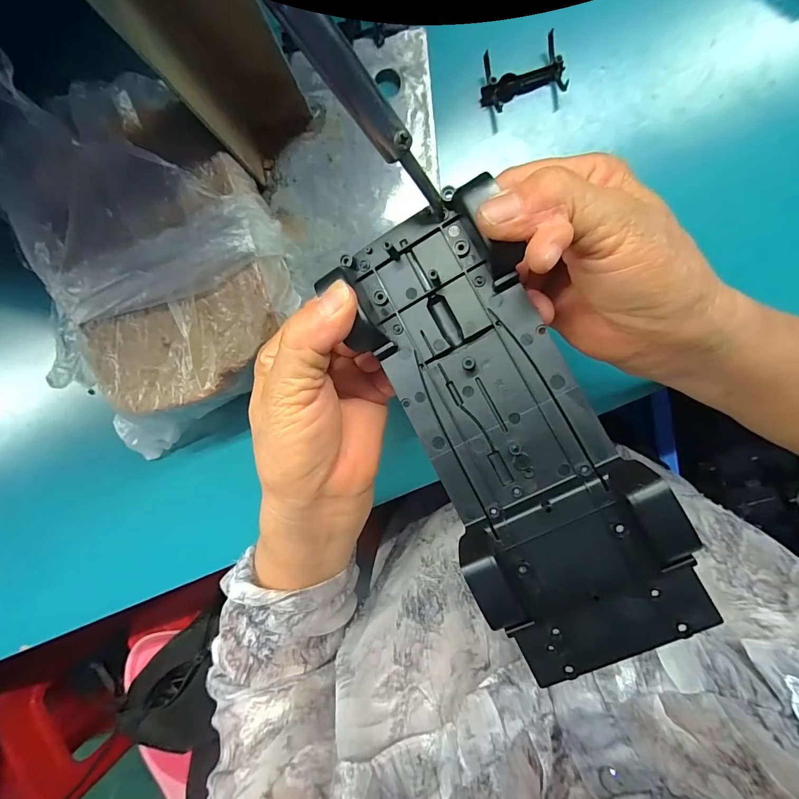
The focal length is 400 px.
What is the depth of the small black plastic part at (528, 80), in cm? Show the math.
Opposite edges: (480, 88), (563, 61)
Real size: about 5.5 cm
Size in the image = sqrt((563 - 480)^2 + (88 - 61)^2) = 87 px
Depth = focal length * real size / size in the image = 400 * 5.5 / 87 = 25.3 cm
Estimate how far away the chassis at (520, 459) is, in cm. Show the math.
Opposite edges: (394, 226), (640, 654)
Real size: about 19.6 cm
Size in the image = sqrt((640 - 394)^2 + (654 - 226)^2) = 494 px
Depth = focal length * real size / size in the image = 400 * 19.6 / 494 = 15.9 cm
